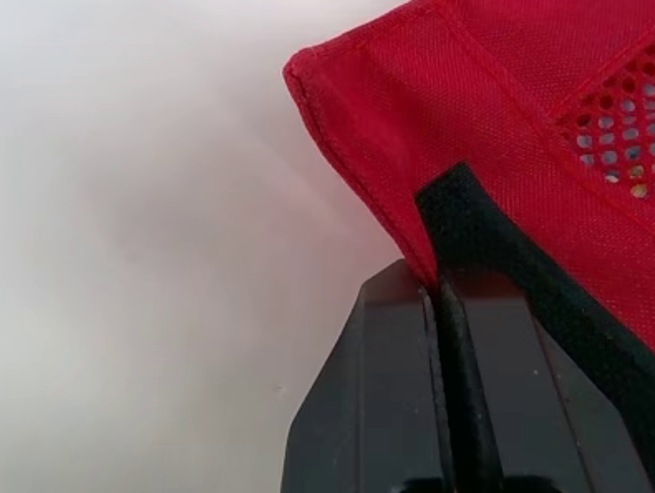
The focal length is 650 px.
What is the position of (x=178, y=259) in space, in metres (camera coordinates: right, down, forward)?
(-0.026, 0.002, 0.115)

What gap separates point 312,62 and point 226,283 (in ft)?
0.132

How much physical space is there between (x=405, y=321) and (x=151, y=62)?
0.267 feet

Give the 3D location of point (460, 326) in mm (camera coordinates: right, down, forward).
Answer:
(15, 9, 72)

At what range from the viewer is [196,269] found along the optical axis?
114mm

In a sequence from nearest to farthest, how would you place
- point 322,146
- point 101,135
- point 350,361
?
point 350,361
point 322,146
point 101,135

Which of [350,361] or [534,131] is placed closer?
[350,361]

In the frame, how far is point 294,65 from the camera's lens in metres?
0.095

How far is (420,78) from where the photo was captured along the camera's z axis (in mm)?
104

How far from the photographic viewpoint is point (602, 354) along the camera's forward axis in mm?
88

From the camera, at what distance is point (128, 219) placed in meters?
0.118

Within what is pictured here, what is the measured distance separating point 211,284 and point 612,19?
0.292ft

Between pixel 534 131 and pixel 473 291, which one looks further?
pixel 534 131

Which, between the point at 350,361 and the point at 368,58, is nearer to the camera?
the point at 350,361

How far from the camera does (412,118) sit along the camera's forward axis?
0.102 meters

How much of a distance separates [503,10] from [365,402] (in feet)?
0.264

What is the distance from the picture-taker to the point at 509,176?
0.104 meters

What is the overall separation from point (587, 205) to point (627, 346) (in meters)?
0.026

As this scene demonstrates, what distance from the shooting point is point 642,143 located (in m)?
0.110

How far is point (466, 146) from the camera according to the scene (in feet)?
0.341

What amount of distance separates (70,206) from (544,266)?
83 mm

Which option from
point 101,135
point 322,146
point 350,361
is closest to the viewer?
point 350,361

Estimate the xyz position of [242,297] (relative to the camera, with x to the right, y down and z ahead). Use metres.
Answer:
(-0.014, 0.009, 0.112)
